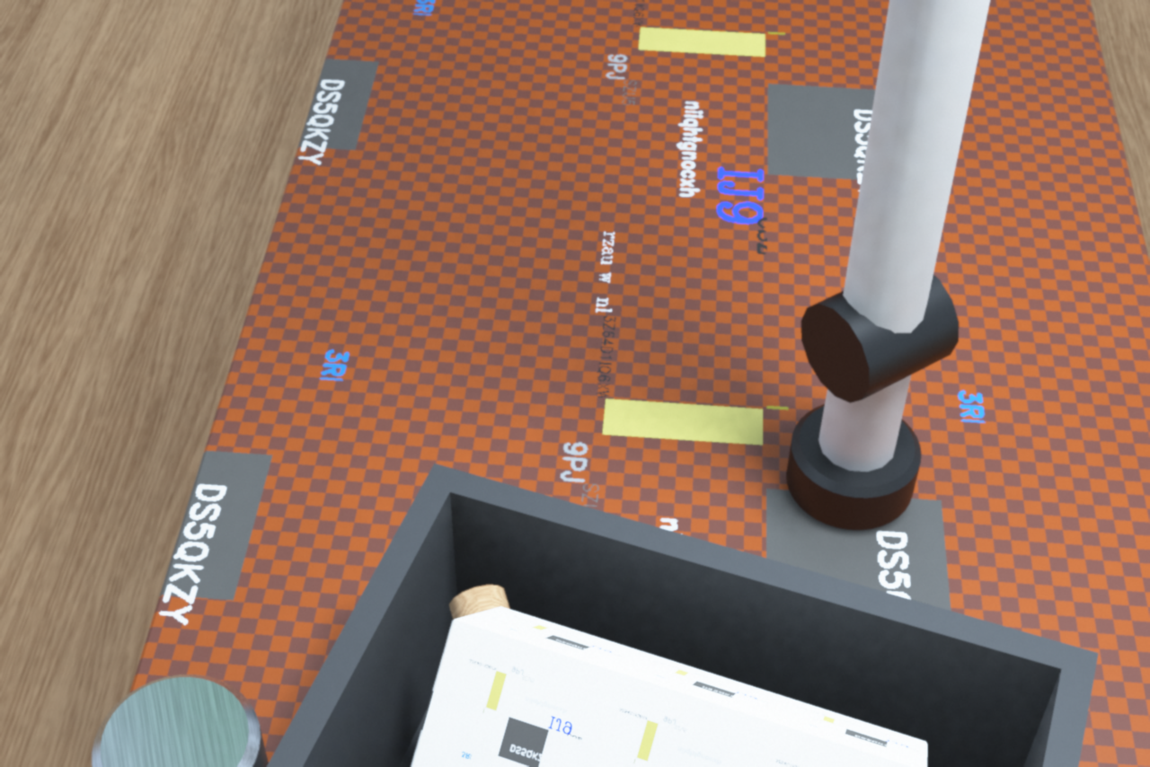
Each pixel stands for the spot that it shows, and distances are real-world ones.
- What distance separates the spot at (x=1029, y=621) from the spot at (x=333, y=760)?
- approx 14.6 inches
- What distance separates the spot at (x=179, y=127) from the spot at (x=794, y=418)?
- approx 64.2 inches
- What distance separates the spot at (x=203, y=163) from the spot at (x=366, y=63)?
- approx 47.5 inches
- What is the distance between the camera and the spot at (x=366, y=63)?
- The camera is 46.4 inches from the spot at (x=366, y=63).
- How far does the camera sit from the spot at (x=794, y=418)?
- It's 37.5 inches away.
- is the spot at (x=333, y=760) nearer to camera compared to the spot at (x=19, y=90)
Return a boolean.
- True
